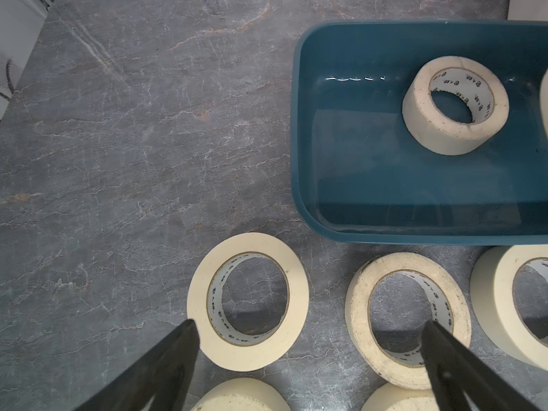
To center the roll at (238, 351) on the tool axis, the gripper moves 6cm to the left and 12cm down.
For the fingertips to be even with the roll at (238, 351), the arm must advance 7cm.
